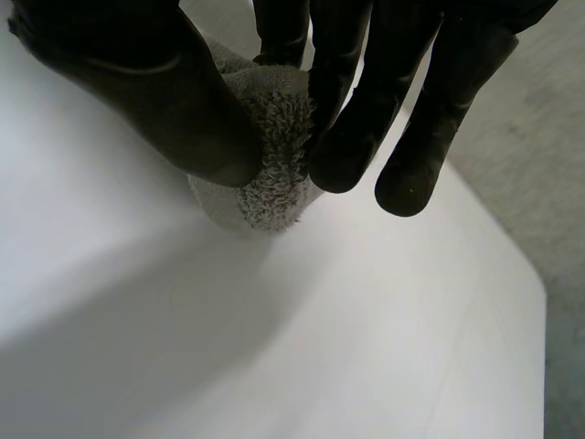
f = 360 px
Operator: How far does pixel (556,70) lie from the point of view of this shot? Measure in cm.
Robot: 48.3 centimetres
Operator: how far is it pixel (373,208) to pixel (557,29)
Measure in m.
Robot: 0.356 metres
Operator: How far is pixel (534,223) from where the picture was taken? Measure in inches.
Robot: 22.6 inches
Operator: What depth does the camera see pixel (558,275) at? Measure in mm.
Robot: 581 millimetres
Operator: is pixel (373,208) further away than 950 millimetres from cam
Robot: Nope
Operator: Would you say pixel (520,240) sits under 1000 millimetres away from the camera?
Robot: Yep
